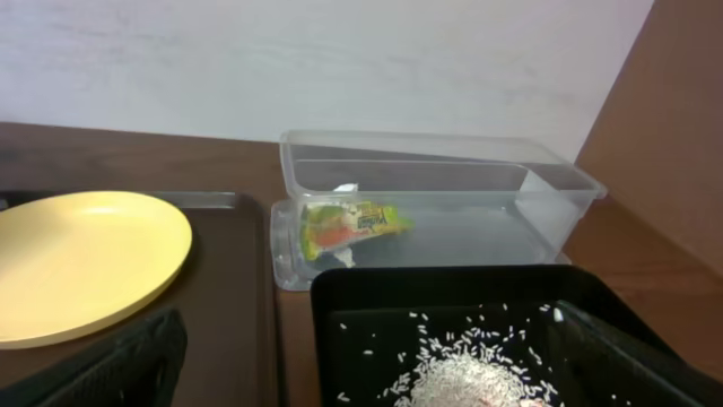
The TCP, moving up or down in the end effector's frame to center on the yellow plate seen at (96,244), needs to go 0.104 m down.
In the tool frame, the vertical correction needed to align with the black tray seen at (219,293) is 0.129 m down.
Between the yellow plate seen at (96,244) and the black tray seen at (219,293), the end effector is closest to the black tray.
